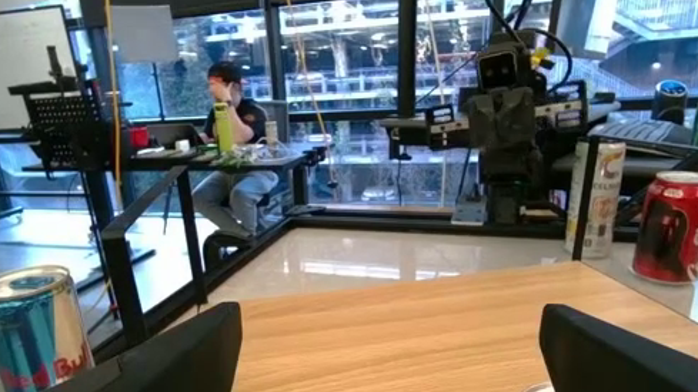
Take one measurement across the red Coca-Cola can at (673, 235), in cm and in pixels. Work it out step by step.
Physical span ~ 12.8 cm
Edges: (665, 283), (686, 172)
Span in the image = sqrt((686 - 665)**2 + (283 - 172)**2) = 113 px
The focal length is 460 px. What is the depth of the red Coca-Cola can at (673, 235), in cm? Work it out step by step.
Distance = focal length * physical span / span in the image = 460 * 12.8 / 113 = 52.1 cm
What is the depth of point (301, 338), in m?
0.377
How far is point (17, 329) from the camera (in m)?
0.272
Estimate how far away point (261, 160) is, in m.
2.130
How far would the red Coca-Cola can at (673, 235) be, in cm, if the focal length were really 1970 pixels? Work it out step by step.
Distance = focal length * physical span / span in the image = 1970 * 12.8 / 113 = 223.2 cm
